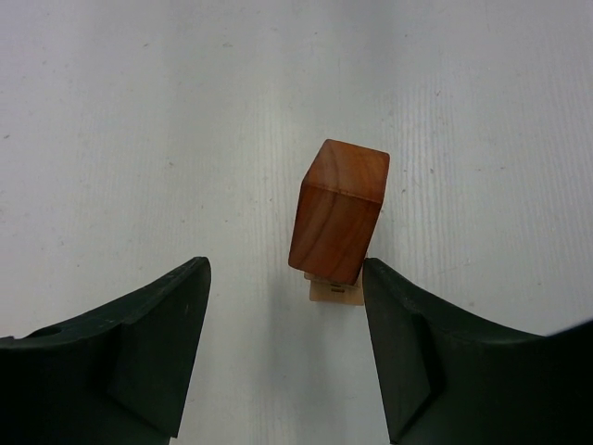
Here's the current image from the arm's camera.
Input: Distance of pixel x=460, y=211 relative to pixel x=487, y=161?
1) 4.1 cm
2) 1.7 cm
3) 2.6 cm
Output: 1) 4.1 cm
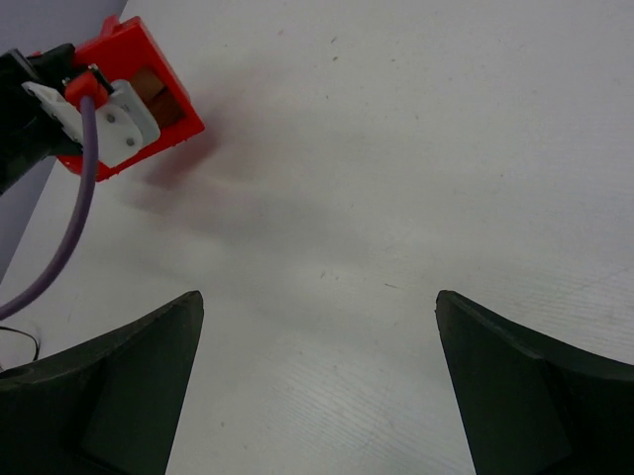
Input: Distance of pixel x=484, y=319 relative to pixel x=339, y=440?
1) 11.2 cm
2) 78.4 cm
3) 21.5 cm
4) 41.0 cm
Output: 3) 21.5 cm
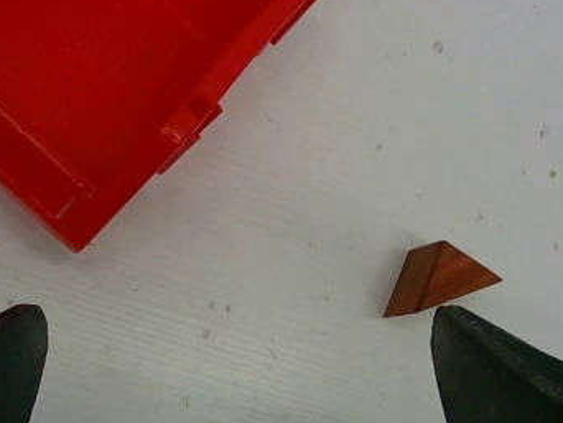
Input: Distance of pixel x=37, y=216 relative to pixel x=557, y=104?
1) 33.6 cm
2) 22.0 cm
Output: 1) 33.6 cm
